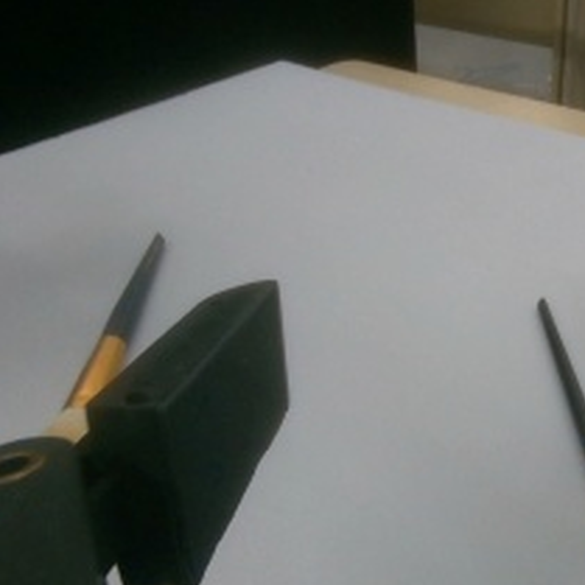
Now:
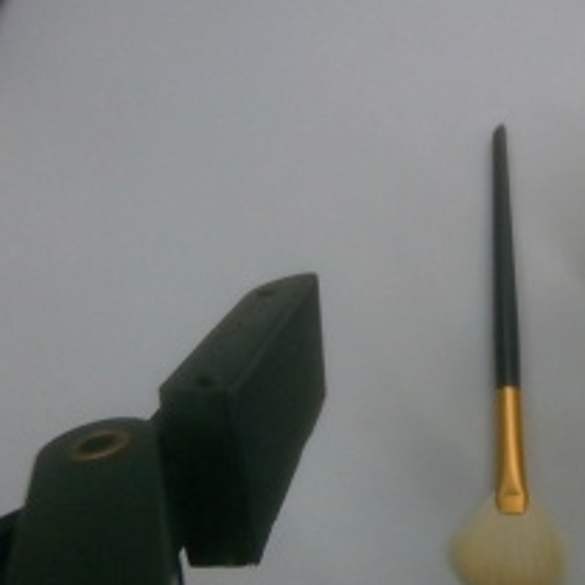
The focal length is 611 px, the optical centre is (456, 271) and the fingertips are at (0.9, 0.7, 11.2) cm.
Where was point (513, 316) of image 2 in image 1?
out of view
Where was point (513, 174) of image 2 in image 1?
[561, 330]
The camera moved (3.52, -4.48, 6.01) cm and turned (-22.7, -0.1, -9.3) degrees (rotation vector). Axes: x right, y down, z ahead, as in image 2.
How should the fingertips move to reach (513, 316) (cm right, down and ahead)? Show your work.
In image 1: out of view, so can't triangulate
Depth by eye ≈ 19.8 cm
Right of the camera = (x − centre x) × depth / focal length = (513 − 456) × 19.8 / 611 = 1.8 cm
Down from the camera = (y − centre y) × depth / focal length = (316 − 271) × 19.8 / 611 = 1.5 cm
From the fingertips = (right, down, depth) − fingertips = (1.8, 1.5, 19.8) − (0.9, 0.7, 11.2) = (0.9, 0.8, 8.6) cm
Would the fingertips close on that exact spot? no
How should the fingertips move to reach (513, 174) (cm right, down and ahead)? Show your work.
In image 1: (561, 330)
Lens distortion: small
Without the rotation = (561, 330) rotated by (22.7, 0.1, 9.3) degrees = (575, 101)
Parallax in y = 101 − 174 = -73 px
Pixels from centre = 101 − 271 = -170 px
Depth = (focal length × move down − pixels from centre × move ahead) / parallax = (611 × (-4.48) − (-170) × 6.01) / (-73) = (-2737.28 − (-1021.7)) / (-73) = -1715.58 / (-73) = 23.5 cm
Right of the camera = (x − centre x) × depth / focal length = (513 − 456) × 23.5 / 611 = 2.2 cm
Down from the camera = (y − centre y) × depth / focal length = (174 − 271) × 23.5 / 611 = -3.7 cm
From the fingertips = (right, down, depth) − fingertips = (2.2, -3.7, 23.5) − (0.9, 0.7, 11.2) = (1.3, -4.4, 12.3) cm
Would the fingertips close on that exact spot? no
